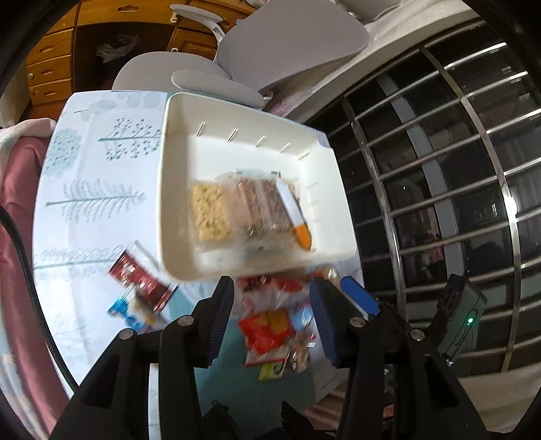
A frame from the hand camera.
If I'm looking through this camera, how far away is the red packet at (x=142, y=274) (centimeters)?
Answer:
Its depth is about 22.5 cm.
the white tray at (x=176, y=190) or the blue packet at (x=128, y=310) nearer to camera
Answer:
The blue packet is closest.
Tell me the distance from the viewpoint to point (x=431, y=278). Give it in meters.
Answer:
Approximately 0.453 m.
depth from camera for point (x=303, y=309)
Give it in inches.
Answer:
11.5 in from the camera.
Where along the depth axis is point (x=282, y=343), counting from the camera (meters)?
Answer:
Somewhere near 0.254 m.
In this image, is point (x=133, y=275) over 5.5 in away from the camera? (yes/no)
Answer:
Yes
